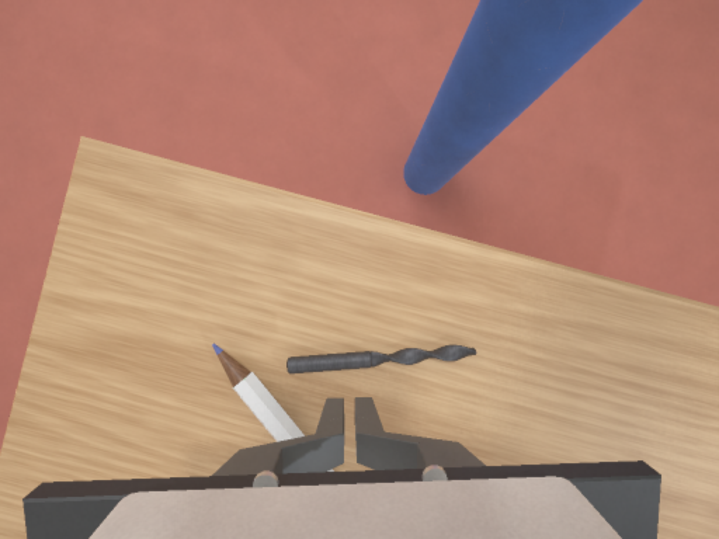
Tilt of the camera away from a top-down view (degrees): 1
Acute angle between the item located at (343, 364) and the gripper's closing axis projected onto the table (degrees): 3
